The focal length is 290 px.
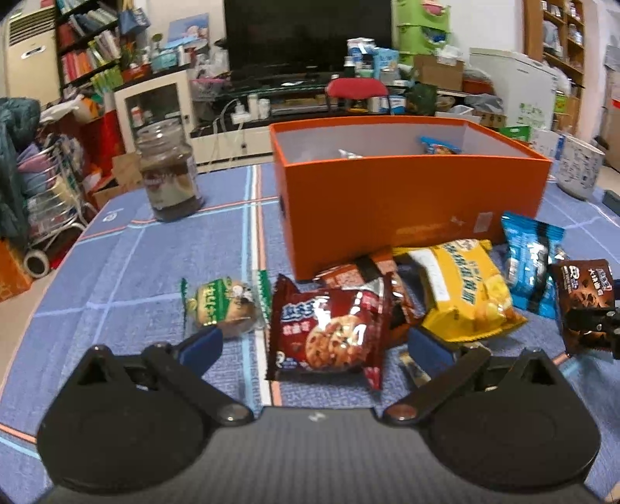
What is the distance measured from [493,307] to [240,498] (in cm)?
18.4

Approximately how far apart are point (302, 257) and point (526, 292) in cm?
20.2

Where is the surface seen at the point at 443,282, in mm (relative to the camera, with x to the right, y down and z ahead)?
(84, 17, 184)

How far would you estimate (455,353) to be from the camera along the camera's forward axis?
9.6cm

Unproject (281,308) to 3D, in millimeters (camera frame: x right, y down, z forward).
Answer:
(-25, 33, 186)

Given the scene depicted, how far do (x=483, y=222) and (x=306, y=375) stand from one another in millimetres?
218

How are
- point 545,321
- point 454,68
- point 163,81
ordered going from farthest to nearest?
point 454,68 → point 163,81 → point 545,321

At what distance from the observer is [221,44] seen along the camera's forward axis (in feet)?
4.86

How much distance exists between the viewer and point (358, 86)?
1194 mm

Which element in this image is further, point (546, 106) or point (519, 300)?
point (546, 106)

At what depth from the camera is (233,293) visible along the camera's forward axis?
21.6cm

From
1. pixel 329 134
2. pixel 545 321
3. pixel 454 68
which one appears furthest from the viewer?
pixel 454 68

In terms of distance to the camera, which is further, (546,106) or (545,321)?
(546,106)

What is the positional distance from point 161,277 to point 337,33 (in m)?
1.78

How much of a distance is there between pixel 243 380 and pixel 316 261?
11.2 cm

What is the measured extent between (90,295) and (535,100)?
244.9cm

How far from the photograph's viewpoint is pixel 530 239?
0.22 m

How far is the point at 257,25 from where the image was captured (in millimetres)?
1284

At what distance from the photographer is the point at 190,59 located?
125.7 cm

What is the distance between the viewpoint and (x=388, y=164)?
19.9 cm

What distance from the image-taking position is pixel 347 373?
0.592 feet

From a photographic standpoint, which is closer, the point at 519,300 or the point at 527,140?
the point at 519,300

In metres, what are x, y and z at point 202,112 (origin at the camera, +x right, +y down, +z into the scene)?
(-0.681, -0.840, 1.425)
